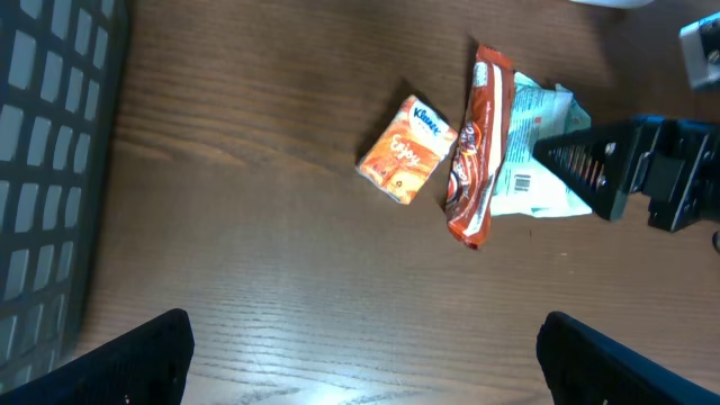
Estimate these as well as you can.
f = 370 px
sideways move to the barcode located at (521, 178): Right 12.9 centimeters.
range to the brown snack bar located at (484, 134) from gripper tips: 24.2 centimeters.
fingertip plane to the barcode located at (521, 178): 20.5 centimeters.
